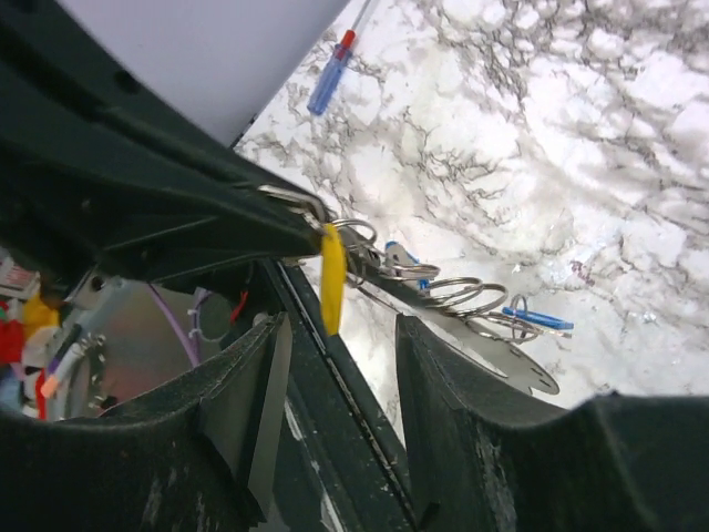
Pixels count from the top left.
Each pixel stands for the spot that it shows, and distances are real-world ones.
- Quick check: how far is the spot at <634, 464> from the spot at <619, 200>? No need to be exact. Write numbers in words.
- thirty-six centimetres
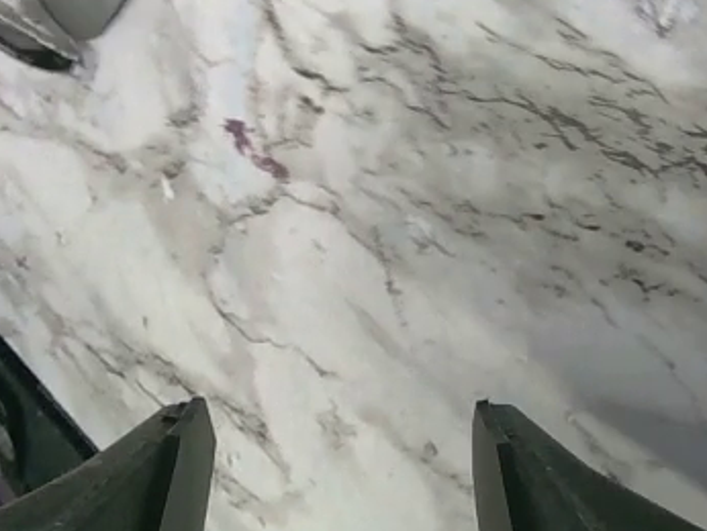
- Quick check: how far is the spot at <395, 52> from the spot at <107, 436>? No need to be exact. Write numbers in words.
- twenty-six centimetres
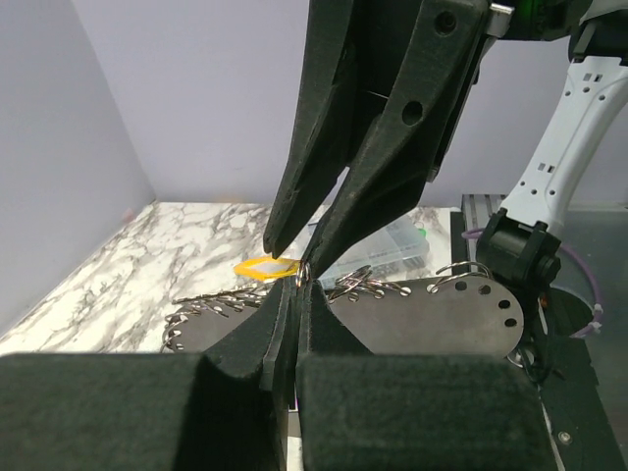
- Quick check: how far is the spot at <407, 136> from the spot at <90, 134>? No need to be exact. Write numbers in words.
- eighty-four centimetres
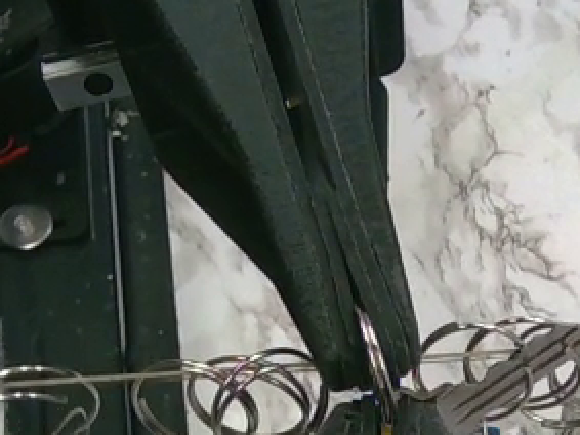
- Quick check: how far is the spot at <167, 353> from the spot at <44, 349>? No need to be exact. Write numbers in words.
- seven centimetres
